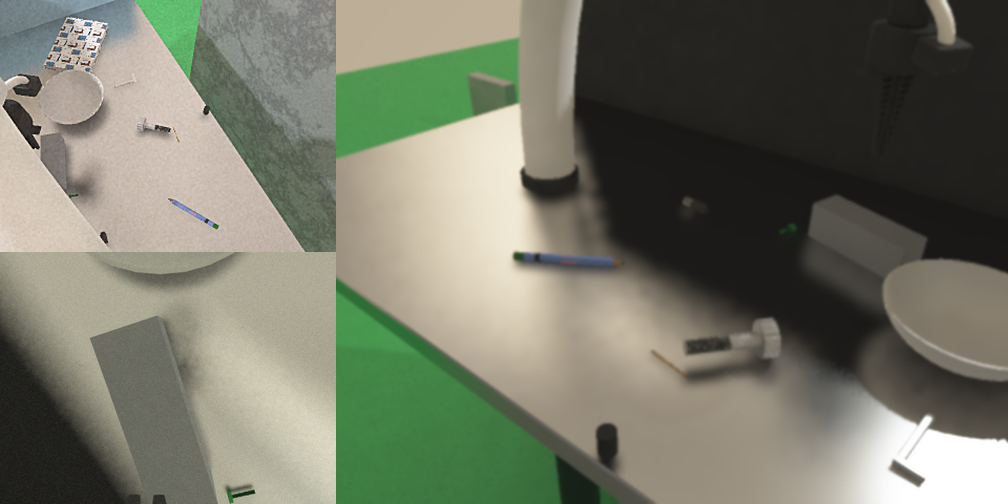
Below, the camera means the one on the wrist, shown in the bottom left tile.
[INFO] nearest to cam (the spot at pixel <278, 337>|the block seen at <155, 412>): the block seen at <155, 412>
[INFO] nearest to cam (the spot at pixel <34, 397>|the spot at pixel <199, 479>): the spot at pixel <199, 479>
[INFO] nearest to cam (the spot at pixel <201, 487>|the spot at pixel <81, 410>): the spot at pixel <201, 487>
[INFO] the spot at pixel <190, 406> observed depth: 259 mm
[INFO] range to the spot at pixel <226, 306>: 245 mm
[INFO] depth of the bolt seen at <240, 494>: 263 mm
